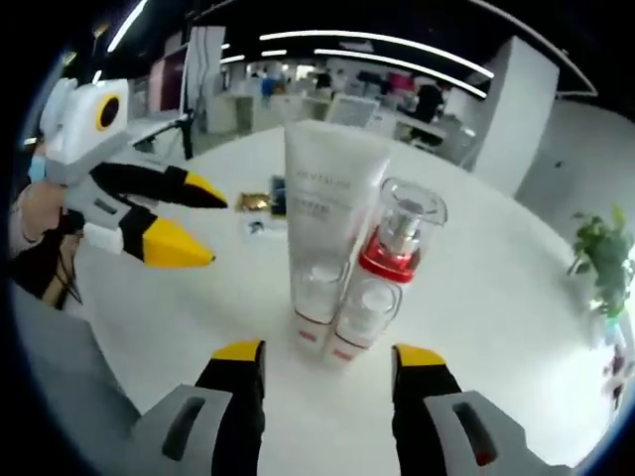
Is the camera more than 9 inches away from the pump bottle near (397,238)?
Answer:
nope
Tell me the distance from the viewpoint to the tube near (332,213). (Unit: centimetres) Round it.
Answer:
About 12 centimetres from the camera.
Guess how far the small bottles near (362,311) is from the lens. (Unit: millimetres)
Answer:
Approximately 108 millimetres.
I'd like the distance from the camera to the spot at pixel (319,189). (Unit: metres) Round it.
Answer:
Maybe 0.12 metres.
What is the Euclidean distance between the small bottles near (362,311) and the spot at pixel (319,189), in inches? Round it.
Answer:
My estimate is 3 inches.
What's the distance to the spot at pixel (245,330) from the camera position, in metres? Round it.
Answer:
Roughly 0.20 metres from the viewpoint.
